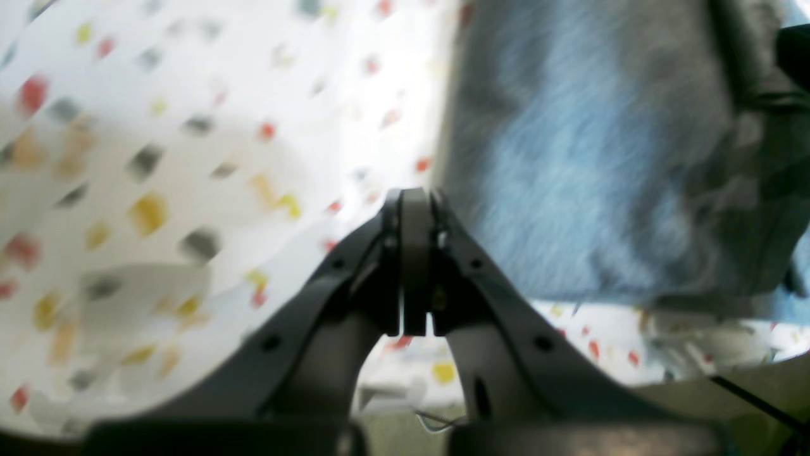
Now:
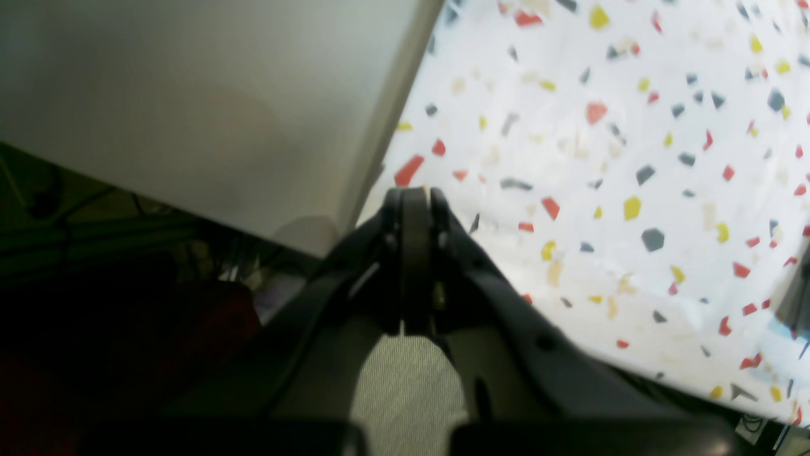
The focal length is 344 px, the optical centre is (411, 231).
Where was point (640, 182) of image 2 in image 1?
[141, 176]
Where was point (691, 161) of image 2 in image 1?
[202, 127]
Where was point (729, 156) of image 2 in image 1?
[255, 107]
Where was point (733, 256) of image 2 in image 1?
[318, 231]
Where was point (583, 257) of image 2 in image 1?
[105, 300]
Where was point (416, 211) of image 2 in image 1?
on the gripper
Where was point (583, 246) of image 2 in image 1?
[98, 285]
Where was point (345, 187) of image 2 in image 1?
out of view
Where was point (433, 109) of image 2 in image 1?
out of view
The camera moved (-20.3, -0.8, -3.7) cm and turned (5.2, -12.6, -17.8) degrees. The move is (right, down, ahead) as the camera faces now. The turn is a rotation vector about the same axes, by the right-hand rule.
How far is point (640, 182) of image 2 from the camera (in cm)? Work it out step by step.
Match in image 1: (141, 176)
Lens distortion: small
With the camera's turn undone = (141, 176) rotated by (-5.2, 12.6, 17.8) degrees = (269, 154)
Disparity in x = 269 − 640 = -371 px
Pixels from centre = 269 − 411 = -142 px
Depth = (focal length × move right − pixels from centre × move ahead) / disparity = (344 × (-20.3) − (-142) × (-3.7)) / (-371) = (-6983.2 − 525.4) / (-371) = -7508.6 / (-371) = 20.2 cm
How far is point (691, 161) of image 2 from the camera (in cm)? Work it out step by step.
Match in image 1: (202, 127)
Lens distortion: small
With the camera's turn undone = (202, 127) rotated by (-5.2, 12.6, 17.8) degrees = (329, 126)
Disparity in x = 329 − 691 = -362 px
Pixels from centre = 329 − 411 = -82 px
Depth = (focal length × move right − pixels from centre × move ahead) / disparity = (344 × (-20.3) − (-82) × (-3.7)) / (-362) = (-6983.2 − 303.4) / (-362) = -7286.6 / (-362) = 20.1 cm
